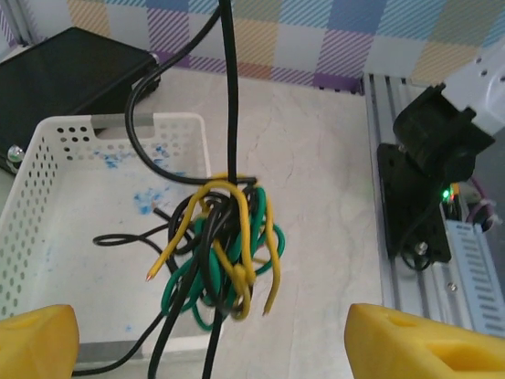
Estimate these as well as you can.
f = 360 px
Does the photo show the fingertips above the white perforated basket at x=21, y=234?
no
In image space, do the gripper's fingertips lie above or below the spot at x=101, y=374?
above
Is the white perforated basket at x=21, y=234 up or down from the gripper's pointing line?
down
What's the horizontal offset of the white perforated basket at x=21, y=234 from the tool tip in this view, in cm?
20.0 centimetres to the left
